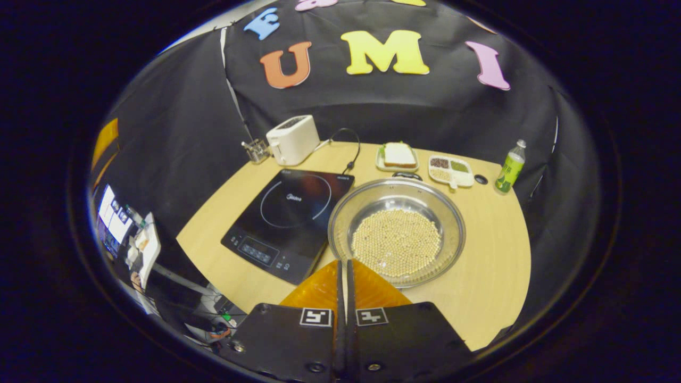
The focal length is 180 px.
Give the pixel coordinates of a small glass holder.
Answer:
(257, 150)

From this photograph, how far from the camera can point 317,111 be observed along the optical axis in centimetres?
75.7

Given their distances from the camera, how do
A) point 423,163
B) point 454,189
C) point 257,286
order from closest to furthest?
1. point 257,286
2. point 454,189
3. point 423,163

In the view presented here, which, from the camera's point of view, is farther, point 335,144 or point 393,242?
point 335,144

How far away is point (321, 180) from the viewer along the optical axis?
47.7 centimetres

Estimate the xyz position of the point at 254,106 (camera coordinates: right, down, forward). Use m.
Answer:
(-0.515, -0.600, 0.787)

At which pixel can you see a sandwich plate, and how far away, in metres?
[397, 156], 0.554 metres

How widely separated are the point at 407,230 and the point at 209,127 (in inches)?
39.19

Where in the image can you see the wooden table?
(495, 250)

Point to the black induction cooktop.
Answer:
[290,213]

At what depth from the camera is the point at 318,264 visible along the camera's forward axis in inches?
13.53

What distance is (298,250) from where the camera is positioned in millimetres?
318

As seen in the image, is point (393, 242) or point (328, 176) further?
point (328, 176)

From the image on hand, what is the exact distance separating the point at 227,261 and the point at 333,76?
878mm

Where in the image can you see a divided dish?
[451, 170]

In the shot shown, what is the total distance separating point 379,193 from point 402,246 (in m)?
0.153

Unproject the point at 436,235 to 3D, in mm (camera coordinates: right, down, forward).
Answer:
(213, 101, 334)

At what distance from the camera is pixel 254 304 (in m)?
0.266

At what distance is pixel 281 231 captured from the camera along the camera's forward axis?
0.355 meters

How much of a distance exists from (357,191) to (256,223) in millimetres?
258

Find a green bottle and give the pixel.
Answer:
[509, 167]

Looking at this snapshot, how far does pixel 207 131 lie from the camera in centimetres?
62.3

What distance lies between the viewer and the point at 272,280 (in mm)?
314
